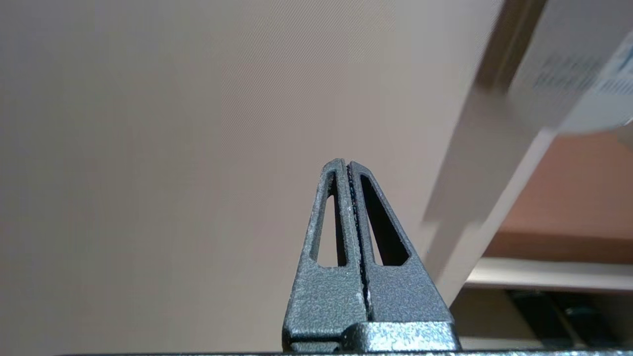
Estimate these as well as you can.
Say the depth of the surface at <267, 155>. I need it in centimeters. 32 cm
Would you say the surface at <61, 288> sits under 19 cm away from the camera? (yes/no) no
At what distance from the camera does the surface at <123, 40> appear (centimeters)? 25 cm
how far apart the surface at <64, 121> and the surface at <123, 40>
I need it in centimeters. 11 cm
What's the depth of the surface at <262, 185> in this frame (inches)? 14 in
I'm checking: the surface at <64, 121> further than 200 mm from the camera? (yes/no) yes
